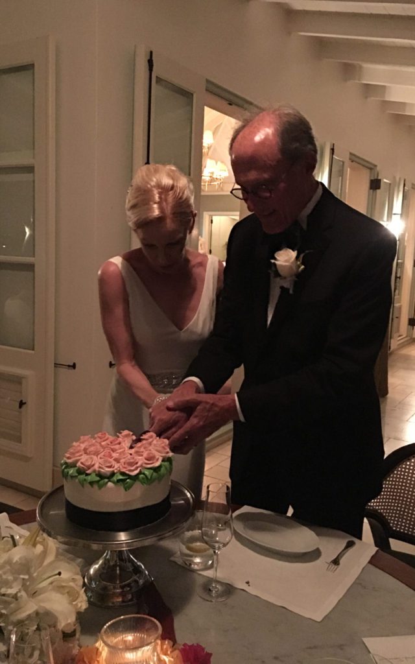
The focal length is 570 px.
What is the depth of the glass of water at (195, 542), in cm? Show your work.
Edges: (196, 510), (210, 568)
Real size: about 12.4 cm
Size in pixels = sqrt((210 - 196)^2 + (568 - 510)^2) = 60 px
Distance = focal length * real size / size in pixels = 570 * 12.4 / 60 = 117.8 cm
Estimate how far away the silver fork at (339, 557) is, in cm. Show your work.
Edges: (354, 540), (329, 570)
Real size: about 8.1 cm
Size in pixels = sqrt((354 - 329)^2 + (570 - 540)^2) = 39 px
Distance = focal length * real size / size in pixels = 570 * 8.1 / 39 = 118.4 cm
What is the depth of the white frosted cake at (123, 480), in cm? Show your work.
Edges: (61, 472), (172, 472)
Real size: about 20.6 cm
Size in pixels = 172 - 61 = 111 px
Distance = focal length * real size / size in pixels = 570 * 20.6 / 111 = 105.8 cm
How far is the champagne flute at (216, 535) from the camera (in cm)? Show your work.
Edges: (217, 483), (215, 601)
Real size: about 22.3 cm
Size in pixels = sqrt((217 - 215)^2 + (601 - 483)^2) = 118 px
Distance = focal length * real size / size in pixels = 570 * 22.3 / 118 = 107.7 cm
